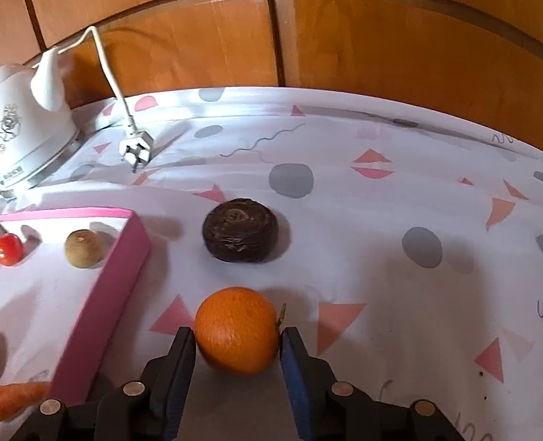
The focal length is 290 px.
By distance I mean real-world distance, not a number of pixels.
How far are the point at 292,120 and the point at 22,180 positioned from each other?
1.108 ft

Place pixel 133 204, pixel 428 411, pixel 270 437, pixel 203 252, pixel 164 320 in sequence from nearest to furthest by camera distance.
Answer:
pixel 428 411
pixel 270 437
pixel 164 320
pixel 203 252
pixel 133 204

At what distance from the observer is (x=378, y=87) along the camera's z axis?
288 millimetres

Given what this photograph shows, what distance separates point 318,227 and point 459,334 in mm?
111

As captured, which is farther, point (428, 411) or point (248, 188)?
point (248, 188)

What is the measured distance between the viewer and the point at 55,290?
5.74 inches

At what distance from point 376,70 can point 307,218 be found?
21.3 centimetres

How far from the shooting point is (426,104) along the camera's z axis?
28.1 centimetres

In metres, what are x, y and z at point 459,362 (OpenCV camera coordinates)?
(0.104, 0.070, 0.115)

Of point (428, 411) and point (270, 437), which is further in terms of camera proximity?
point (270, 437)

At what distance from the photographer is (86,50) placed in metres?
0.301

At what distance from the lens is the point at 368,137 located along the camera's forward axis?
261mm

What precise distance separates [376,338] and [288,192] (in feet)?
0.367

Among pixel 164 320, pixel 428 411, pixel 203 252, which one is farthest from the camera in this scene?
pixel 203 252

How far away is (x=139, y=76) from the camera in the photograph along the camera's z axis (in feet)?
1.085

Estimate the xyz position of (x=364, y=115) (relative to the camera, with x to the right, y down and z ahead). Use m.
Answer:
(0.103, -0.116, 0.287)

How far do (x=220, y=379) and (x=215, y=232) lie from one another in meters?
0.079

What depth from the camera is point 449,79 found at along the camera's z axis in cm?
25.0

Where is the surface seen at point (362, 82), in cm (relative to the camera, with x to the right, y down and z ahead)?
(10.6, -16.0, 28.9)

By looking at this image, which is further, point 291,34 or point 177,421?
point 291,34

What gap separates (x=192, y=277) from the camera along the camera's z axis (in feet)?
0.512

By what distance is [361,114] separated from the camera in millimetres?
288

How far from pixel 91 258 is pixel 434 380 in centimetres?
20.8
